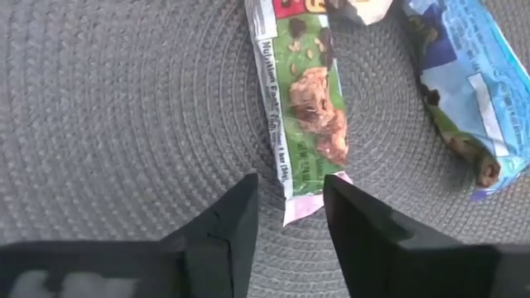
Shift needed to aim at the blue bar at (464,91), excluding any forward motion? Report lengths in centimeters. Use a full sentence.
To aim the arm at the blue bar at (464,91), jog it 8.6 centimetres right and 3.7 centimetres up.

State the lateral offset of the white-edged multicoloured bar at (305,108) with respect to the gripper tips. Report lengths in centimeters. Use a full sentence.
The left-right offset of the white-edged multicoloured bar at (305,108) with respect to the end effector is 0.6 centimetres right.

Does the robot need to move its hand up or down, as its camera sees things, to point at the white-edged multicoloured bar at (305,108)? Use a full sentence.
In the camera picture, the vertical way to aim at the white-edged multicoloured bar at (305,108) is up.

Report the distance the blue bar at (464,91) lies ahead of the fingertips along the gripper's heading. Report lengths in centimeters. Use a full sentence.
Looking down the gripper's axis, the fingertips are behind the blue bar at (464,91) by 3.3 centimetres.

